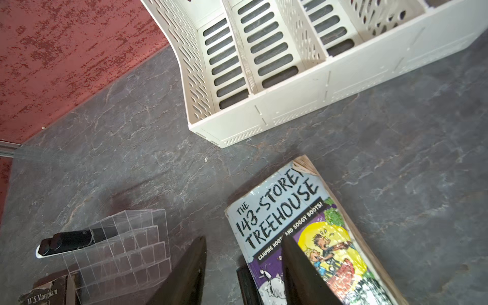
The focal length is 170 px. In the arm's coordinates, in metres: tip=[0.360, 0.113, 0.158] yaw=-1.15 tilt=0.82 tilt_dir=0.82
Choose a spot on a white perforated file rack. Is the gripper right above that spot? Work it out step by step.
White perforated file rack: at (272, 58)
Going straight down, the gripper lands at: (279, 223)
Offset right in the picture ≈ -0.004 m
Offset up in the picture ≈ 0.234 m
Picture right, in the arm's axes = (cos(yaw), sin(yaw)) = (cos(-1.15), sin(-1.15)) = (0.408, -0.913)
Picture up, in the arm's axes = (-sin(yaw), cos(yaw)) = (0.913, 0.408)
Move = offset right * picture right + offset up * picture up = -0.004 * (0.408, -0.913) + 0.234 * (0.913, 0.408) = (0.212, 0.099) m
Goal = tip + move = (0.360, 0.113) + (0.212, 0.099) = (0.572, 0.212) m
Length of the move = sqrt(0.212^2 + 0.099^2) = 0.234 m
Lined up (within 0.02 m)? 0.234 >= 0.02, so no
